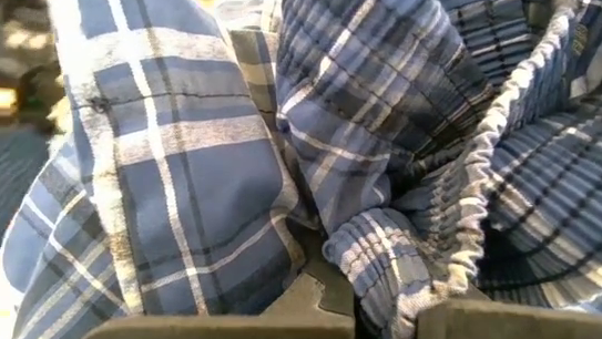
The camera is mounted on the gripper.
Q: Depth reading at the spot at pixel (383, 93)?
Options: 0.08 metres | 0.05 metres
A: 0.08 metres
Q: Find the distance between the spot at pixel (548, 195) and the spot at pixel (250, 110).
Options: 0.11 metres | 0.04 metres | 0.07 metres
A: 0.07 metres
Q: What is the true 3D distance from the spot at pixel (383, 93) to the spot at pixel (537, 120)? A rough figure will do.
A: 0.04 metres
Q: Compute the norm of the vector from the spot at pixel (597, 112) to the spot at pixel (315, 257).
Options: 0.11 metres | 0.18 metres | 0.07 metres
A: 0.07 metres
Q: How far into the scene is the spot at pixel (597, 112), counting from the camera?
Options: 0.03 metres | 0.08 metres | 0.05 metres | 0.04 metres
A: 0.08 metres
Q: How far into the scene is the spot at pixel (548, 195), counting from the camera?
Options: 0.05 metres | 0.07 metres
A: 0.07 metres
